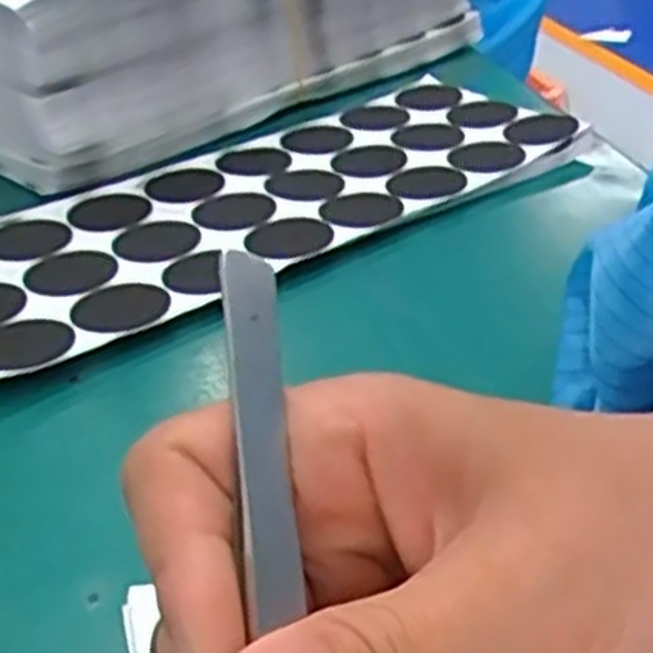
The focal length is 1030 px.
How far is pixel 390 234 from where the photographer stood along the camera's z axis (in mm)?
412

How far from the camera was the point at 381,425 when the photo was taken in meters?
0.164

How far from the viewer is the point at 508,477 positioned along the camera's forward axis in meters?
0.157

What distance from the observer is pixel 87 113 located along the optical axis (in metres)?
0.455

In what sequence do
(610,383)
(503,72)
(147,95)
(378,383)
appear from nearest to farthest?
(378,383)
(610,383)
(147,95)
(503,72)

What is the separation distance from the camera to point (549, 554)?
5.70 inches

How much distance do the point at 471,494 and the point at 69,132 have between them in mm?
340

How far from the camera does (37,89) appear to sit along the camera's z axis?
17.05 inches

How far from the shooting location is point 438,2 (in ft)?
2.002

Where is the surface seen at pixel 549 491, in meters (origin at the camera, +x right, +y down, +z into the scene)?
(0.034, 0.025, 0.155)

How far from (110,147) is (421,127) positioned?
150 mm

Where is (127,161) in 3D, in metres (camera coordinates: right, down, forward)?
(-0.092, -0.076, 0.478)

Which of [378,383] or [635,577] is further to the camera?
[378,383]

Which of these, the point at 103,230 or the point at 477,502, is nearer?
the point at 477,502

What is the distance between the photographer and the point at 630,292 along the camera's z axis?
24.0 cm

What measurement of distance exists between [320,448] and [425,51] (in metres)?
0.490

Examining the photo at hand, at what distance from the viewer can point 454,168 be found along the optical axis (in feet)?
1.508

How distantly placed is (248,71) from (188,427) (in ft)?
1.263

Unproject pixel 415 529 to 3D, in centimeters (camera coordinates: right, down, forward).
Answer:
(1.4, 3.2, 16.0)

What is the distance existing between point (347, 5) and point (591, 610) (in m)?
0.466

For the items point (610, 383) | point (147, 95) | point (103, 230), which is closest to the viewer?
point (610, 383)

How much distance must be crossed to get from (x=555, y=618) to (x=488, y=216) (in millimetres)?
314

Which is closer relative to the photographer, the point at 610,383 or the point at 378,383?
the point at 378,383
